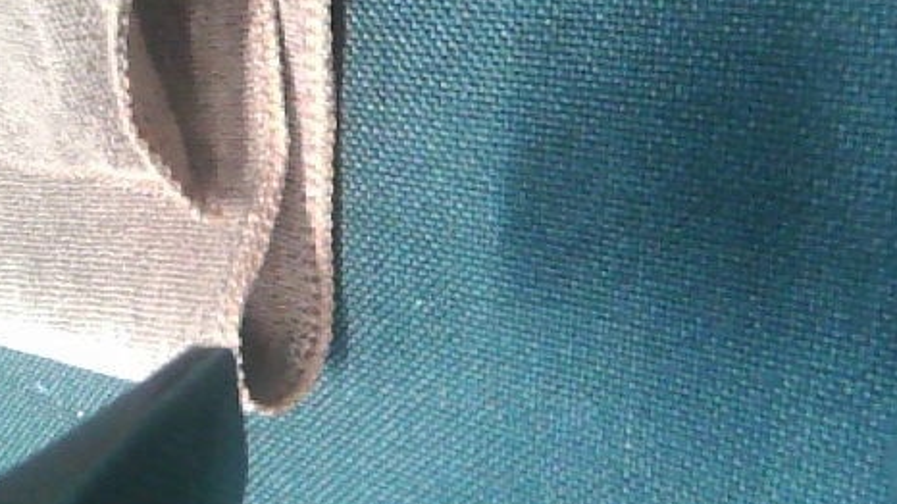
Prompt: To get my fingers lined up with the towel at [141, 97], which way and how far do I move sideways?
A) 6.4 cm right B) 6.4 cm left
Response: B) 6.4 cm left

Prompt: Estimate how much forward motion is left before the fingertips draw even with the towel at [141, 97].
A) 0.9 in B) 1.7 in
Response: B) 1.7 in

